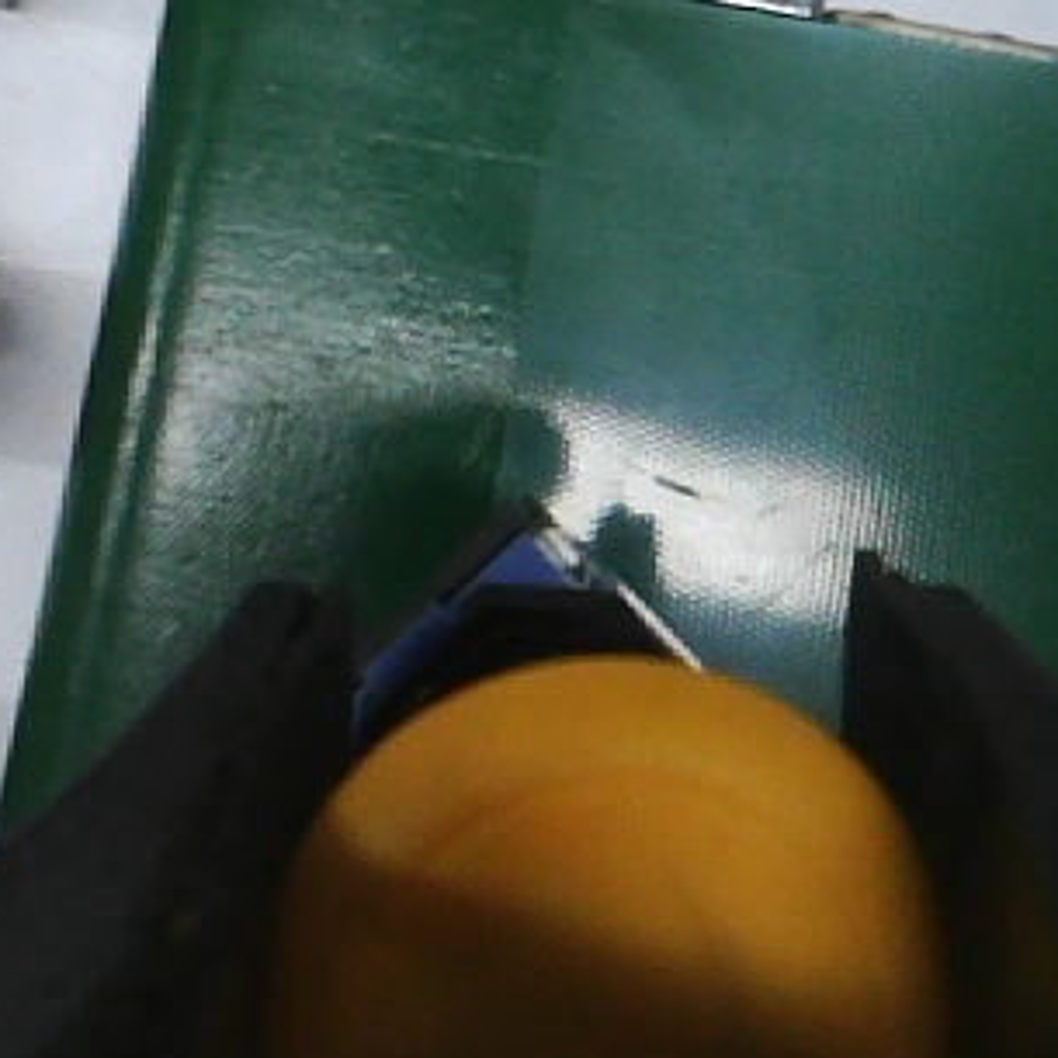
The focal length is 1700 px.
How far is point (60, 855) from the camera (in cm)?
8.3
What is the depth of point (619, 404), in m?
0.200
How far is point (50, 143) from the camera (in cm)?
26.5
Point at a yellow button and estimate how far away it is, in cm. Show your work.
Position in the image: (608, 927)
Edge pixels: (279, 938), (934, 938)
Span in pixels = 934 - 279 = 655 px
Actual span: about 3.8 cm
Depth = focal length * actual span / span in pixels = 1700 * 3.8 / 655 = 9.9 cm
